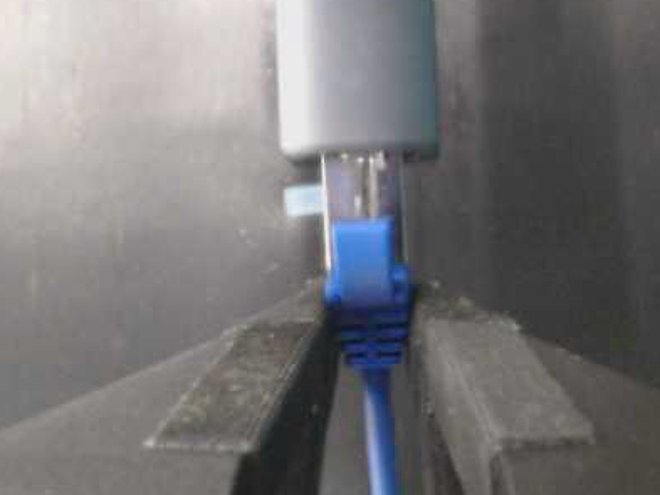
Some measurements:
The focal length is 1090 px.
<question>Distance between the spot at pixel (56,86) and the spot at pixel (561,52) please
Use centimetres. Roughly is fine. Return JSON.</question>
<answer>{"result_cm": 11}</answer>
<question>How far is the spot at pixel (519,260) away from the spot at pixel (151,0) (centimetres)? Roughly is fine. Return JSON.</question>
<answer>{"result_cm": 10}</answer>
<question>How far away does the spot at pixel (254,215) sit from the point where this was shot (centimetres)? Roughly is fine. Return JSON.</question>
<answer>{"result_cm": 23}</answer>
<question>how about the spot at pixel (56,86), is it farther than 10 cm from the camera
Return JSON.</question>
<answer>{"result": true}</answer>
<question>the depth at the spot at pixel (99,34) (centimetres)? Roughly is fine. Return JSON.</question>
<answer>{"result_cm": 24}</answer>
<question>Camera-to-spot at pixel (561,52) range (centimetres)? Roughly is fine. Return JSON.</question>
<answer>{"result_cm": 22}</answer>
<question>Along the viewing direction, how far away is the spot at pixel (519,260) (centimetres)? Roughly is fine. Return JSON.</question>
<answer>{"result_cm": 22}</answer>
